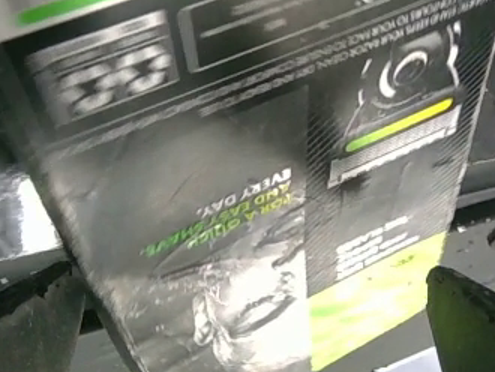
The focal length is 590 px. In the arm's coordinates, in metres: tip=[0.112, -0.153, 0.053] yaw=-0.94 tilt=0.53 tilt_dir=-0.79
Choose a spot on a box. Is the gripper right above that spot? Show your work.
Box: at (239, 30)
Where the gripper would land: (258, 277)
Error right in the image ≈ -0.007 m
Error up in the image ≈ 0.075 m
Image right, in the arm's axes = (cos(yaw), sin(yaw)) = (cos(-0.94), sin(-0.94)) = (0.590, -0.808)
Image up, in the arm's axes = (-sin(yaw), cos(yaw)) = (0.808, 0.590)
Move = error right · image right + error up · image up = -0.007 · (0.590, -0.808) + 0.075 · (0.808, 0.590) = (0.056, 0.050) m
Target = tip + move = (0.112, -0.153) + (0.056, 0.050) = (0.168, -0.103) m
Length of the move = √(0.056² + 0.050²) = 0.075 m
Lined up (within 0.02 m)? 0.075 ≥ 0.02, so no
